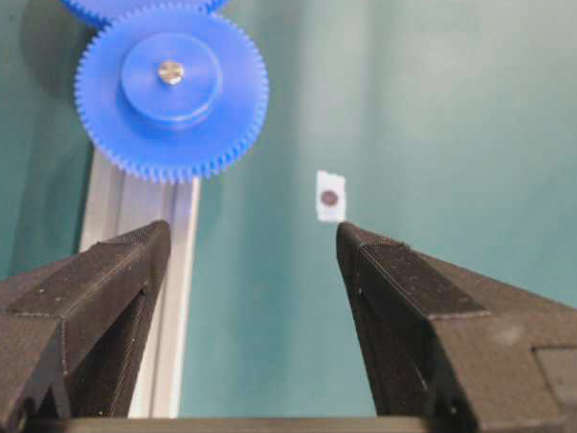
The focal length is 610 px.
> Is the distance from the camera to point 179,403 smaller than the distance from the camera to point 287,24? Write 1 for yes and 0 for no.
1
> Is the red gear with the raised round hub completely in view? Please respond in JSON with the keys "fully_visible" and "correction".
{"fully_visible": true, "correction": "The gear with the raised round hub is blue, not red."}
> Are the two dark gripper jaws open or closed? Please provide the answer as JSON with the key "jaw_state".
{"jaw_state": "open"}
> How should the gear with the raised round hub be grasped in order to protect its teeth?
It should be grasped gently by its raised central hub, without squeezing the toothed rim.
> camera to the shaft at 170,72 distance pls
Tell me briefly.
Roughly 30.2 centimeters.
